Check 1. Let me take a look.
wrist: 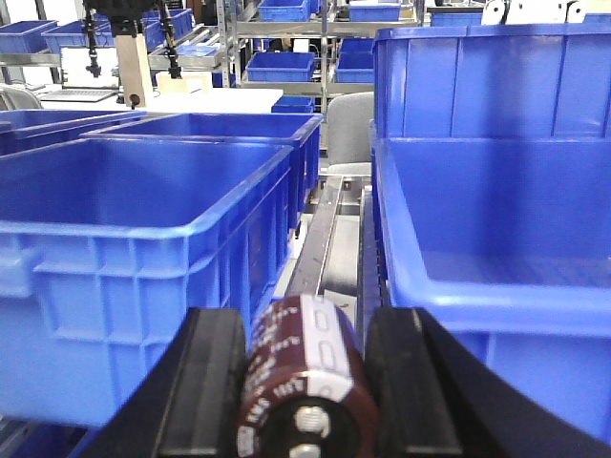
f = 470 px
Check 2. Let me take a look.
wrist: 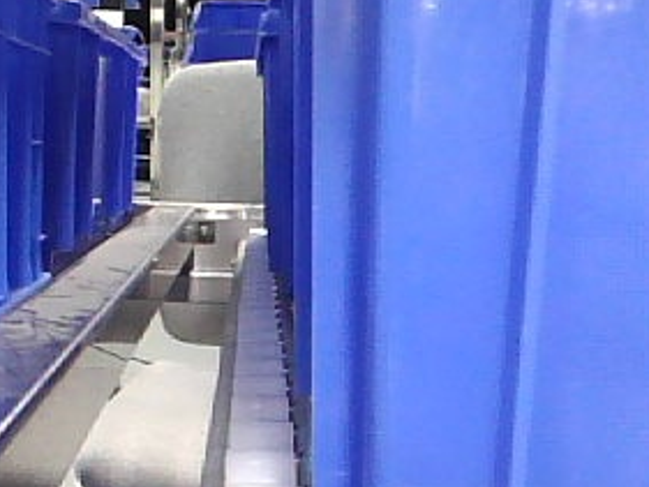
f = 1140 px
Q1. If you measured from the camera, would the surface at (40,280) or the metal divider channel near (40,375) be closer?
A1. the metal divider channel near (40,375)

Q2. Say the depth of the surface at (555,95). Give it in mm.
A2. 234 mm

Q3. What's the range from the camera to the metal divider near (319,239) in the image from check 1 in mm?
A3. 740 mm

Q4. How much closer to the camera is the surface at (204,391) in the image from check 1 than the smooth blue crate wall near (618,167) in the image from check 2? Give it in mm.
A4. 150 mm

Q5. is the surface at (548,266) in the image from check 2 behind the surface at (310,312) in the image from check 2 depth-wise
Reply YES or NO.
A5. NO

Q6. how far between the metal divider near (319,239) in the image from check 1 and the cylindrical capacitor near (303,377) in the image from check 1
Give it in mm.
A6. 649 mm

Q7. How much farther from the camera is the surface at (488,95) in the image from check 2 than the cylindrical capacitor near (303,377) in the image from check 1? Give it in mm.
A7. 142 mm

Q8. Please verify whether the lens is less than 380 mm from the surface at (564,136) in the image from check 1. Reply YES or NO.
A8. NO

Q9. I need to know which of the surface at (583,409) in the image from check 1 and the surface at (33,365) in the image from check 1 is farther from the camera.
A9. the surface at (33,365) in the image from check 1

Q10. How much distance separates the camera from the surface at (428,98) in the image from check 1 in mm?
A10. 623 mm

